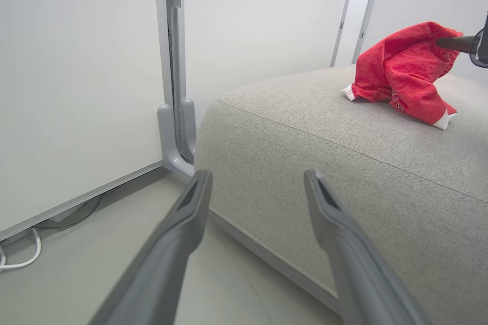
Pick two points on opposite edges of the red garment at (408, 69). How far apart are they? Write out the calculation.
Actual size ≈ 12.7 cm
Edges: (396, 110), (424, 22)
Size in pixels = sqrt((424 - 396)^2 + (110 - 22)^2) = 92 px
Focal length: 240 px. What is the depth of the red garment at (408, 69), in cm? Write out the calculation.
Depth = focal length * actual size / size in pixels = 240 * 12.7 / 92 = 33.1 cm
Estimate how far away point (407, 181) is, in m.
0.269
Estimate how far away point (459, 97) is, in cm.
49.0
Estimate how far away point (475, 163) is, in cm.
26.9
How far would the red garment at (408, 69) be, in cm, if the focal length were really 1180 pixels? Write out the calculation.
Depth = focal length * actual size / size in pixels = 1180 * 12.7 / 92 = 162.9 cm
